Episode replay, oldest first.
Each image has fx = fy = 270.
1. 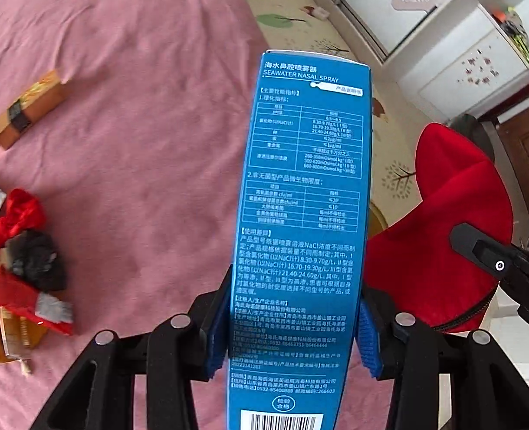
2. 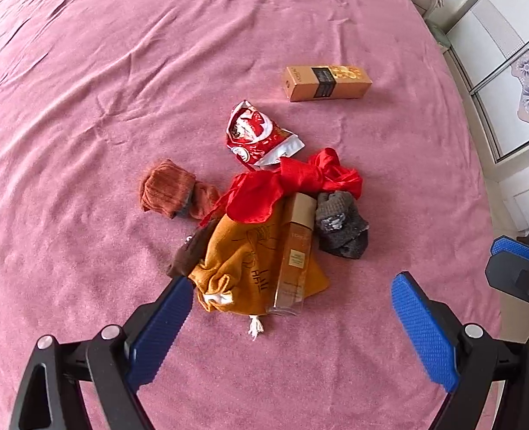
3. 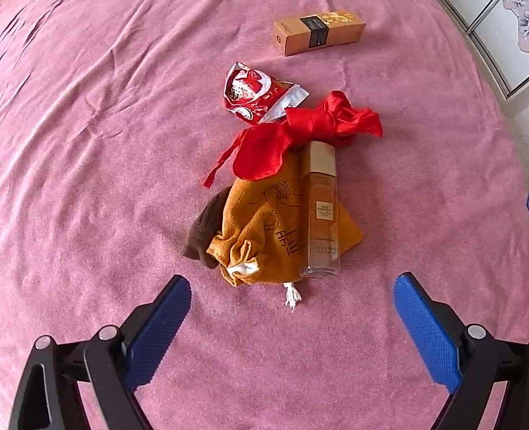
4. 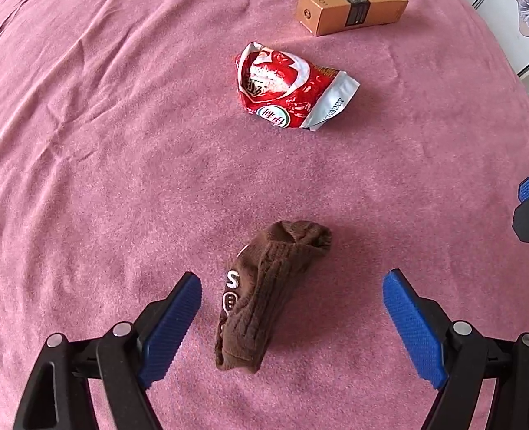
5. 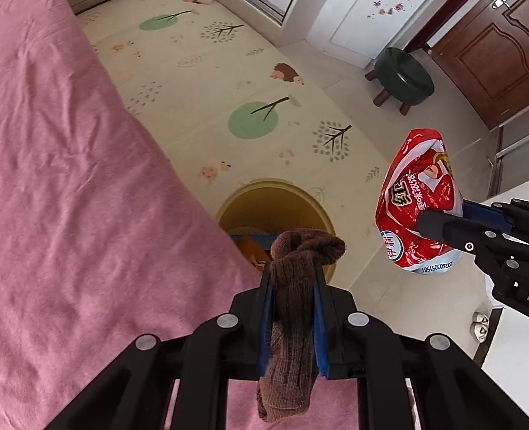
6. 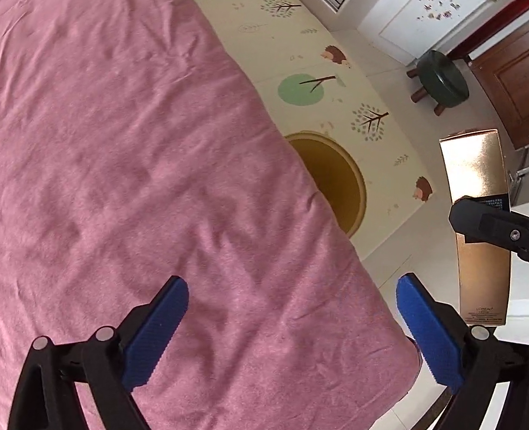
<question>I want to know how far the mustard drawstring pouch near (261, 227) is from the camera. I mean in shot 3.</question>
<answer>About 20.3 cm.</answer>
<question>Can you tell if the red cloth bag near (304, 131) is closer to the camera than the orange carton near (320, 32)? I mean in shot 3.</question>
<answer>Yes.</answer>
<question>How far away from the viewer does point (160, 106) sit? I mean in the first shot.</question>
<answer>It's 30.8 cm away.</answer>
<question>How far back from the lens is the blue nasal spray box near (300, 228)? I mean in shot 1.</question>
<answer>Somewhere near 8.7 cm.</answer>
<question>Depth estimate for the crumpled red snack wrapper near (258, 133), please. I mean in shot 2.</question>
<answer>That's 28.3 cm.</answer>
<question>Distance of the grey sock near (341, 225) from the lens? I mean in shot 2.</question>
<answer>It's roughly 25.7 cm from the lens.</answer>
